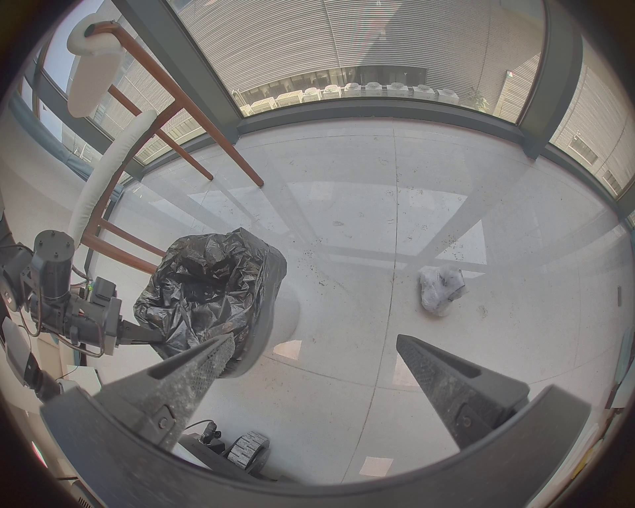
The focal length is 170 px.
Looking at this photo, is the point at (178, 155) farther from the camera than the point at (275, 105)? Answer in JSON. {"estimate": true}
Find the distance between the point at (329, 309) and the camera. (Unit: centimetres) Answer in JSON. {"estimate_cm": 41.1}
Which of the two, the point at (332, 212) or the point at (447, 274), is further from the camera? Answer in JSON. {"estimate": "point at (332, 212)"}
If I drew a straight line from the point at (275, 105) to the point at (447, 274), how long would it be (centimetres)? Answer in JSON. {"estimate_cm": 101.3}
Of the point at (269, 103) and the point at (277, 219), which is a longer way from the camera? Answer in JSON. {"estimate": "point at (269, 103)"}
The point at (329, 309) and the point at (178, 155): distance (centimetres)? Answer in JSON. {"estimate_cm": 151.6}
